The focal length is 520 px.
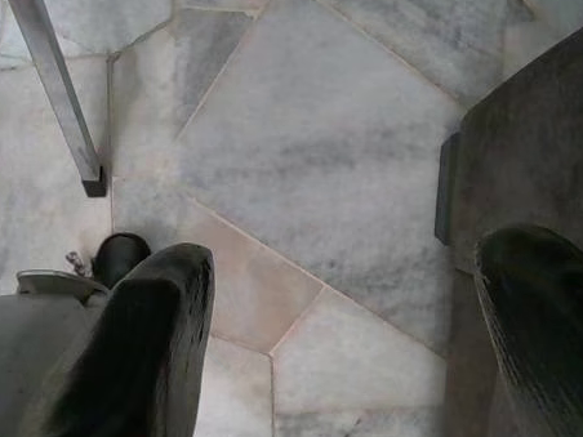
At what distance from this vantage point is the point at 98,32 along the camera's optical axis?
0.625 metres

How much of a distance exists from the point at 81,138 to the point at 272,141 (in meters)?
0.227

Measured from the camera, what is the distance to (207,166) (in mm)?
651

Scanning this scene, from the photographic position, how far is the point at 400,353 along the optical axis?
0.700 m

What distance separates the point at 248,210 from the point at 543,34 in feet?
1.489

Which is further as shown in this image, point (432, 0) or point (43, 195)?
point (432, 0)

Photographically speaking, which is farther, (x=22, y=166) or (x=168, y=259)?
(x=22, y=166)

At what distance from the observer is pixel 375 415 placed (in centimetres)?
70.0

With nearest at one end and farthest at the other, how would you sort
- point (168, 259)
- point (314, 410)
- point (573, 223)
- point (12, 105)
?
point (168, 259), point (573, 223), point (12, 105), point (314, 410)

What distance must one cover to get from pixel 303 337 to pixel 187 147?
0.284 meters

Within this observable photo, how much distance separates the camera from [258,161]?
66.0 centimetres

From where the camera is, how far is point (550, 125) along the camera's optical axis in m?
0.439

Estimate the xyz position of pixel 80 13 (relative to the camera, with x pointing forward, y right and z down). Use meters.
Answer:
(0.621, -0.250, -0.243)

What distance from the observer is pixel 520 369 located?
0.275 ft

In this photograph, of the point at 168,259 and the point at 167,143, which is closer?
the point at 168,259

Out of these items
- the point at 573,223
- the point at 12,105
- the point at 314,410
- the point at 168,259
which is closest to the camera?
the point at 168,259

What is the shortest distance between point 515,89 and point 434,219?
23.1cm

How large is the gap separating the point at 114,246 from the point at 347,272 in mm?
295

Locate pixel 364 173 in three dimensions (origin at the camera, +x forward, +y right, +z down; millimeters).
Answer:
(682, 93, -57)

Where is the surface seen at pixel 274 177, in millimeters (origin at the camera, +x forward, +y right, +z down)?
(664, -22, -51)

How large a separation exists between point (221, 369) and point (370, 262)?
0.239m

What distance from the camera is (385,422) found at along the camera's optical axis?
702mm

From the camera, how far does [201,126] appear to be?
2.126 ft
